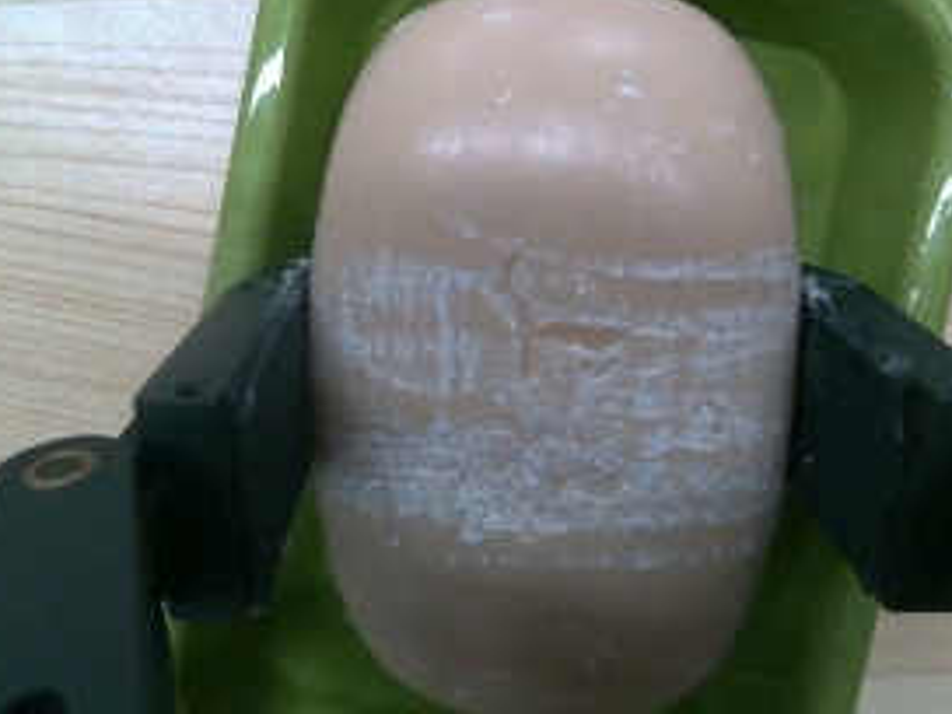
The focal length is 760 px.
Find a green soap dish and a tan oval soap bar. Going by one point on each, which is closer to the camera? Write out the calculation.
Green soap dish: at (848, 19), depth ≈ 9.7 cm
Tan oval soap bar: at (554, 250), depth ≈ 7.1 cm
Depths: 7.1 < 9.7
Closer: tan oval soap bar
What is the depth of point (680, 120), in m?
0.072
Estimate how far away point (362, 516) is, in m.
0.081
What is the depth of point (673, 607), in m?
0.079
